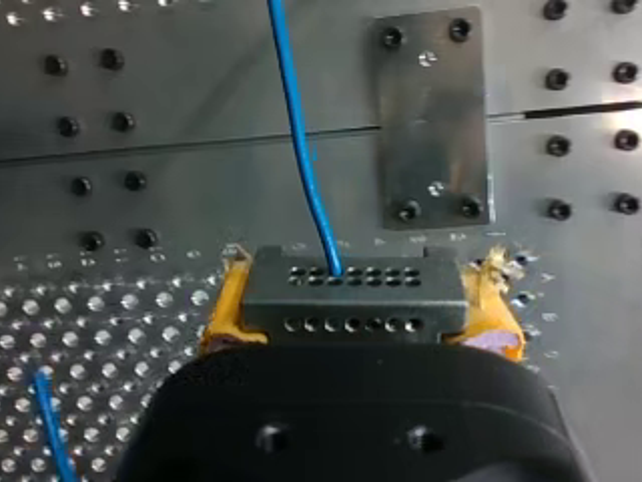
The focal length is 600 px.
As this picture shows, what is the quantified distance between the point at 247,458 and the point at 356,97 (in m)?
0.243

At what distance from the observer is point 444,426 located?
0.072m

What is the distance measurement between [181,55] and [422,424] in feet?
0.882

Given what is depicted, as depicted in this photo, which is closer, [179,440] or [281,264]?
[179,440]

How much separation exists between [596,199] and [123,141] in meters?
0.239

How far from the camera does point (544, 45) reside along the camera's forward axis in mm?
272

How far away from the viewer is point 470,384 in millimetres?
79

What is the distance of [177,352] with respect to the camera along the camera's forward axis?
1.119ft

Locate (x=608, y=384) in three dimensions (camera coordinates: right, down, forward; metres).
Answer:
(0.148, 0.074, 0.301)

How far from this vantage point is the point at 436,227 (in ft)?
0.966

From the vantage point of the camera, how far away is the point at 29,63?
317mm

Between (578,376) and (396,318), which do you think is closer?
(396,318)

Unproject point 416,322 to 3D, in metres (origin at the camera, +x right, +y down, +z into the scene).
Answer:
(0.018, 0.015, 0.113)

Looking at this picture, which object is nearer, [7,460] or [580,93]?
[580,93]

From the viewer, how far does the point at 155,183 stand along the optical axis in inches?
12.61

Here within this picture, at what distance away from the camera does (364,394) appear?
0.078 m
